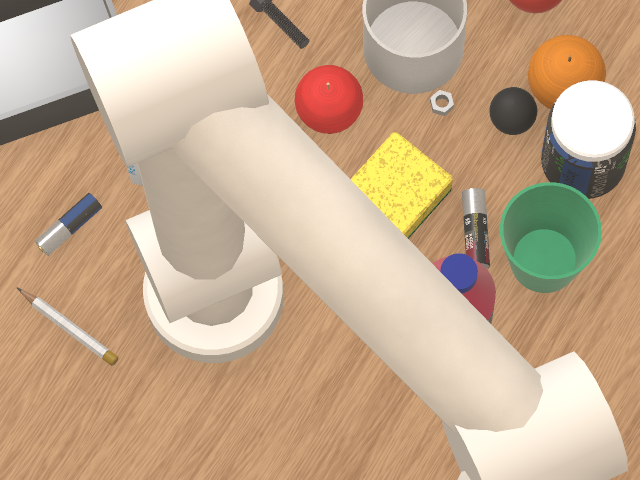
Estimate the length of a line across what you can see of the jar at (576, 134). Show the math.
Physical size ≈ 7.4 cm
Opposite edges: (547, 126), (630, 150)
Size in the image = √((630 - 547)² + (150 - 126)²) = 86 px
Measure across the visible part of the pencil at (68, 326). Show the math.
Physical size ≈ 11.2 cm
Opposite edges: (17, 287), (115, 361)
Size in the image = √((115 - 17)² + (361 - 287)²) = 123 px
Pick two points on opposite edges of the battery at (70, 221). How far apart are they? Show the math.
Physical size ≈ 6.7 cm
Opposite edges: (40, 249), (96, 199)
Size in the image = √((96 - 40)² + (249 - 199)²) = 75 px
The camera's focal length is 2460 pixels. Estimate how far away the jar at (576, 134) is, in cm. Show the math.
Distance from the camera = focal length · physical size / size in the image = 2460 · 7.4 / 86 = 211.7 cm
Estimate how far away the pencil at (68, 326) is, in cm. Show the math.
Distance from the camera = focal length · physical size / size in the image = 2460 · 11.2 / 123 = 224.0 cm
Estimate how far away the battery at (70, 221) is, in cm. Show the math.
Distance from the camera = focal length · physical size / size in the image = 2460 · 6.7 / 75 = 219.8 cm
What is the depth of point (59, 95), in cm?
217.5
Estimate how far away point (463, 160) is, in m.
2.21
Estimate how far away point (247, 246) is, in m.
2.00
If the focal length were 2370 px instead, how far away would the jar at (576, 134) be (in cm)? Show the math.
Distance from the camera = focal length · physical size / size in the image = 2370 · 7.4 / 86 = 203.9 cm
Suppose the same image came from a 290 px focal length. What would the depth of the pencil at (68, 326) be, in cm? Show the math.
Distance from the camera = focal length · physical size / size in the image = 290 · 11.2 / 123 = 26.4 cm
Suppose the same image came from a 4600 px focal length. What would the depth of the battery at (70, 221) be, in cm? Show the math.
Distance from the camera = focal length · physical size / size in the image = 4600 · 6.7 / 75 = 410.9 cm
